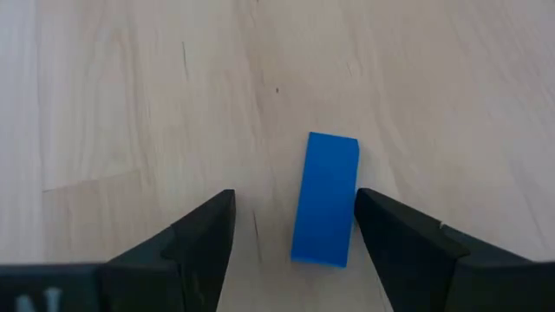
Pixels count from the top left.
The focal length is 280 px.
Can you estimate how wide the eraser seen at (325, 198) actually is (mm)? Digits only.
20
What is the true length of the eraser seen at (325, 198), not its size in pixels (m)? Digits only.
0.047
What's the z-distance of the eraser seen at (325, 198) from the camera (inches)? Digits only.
4.0
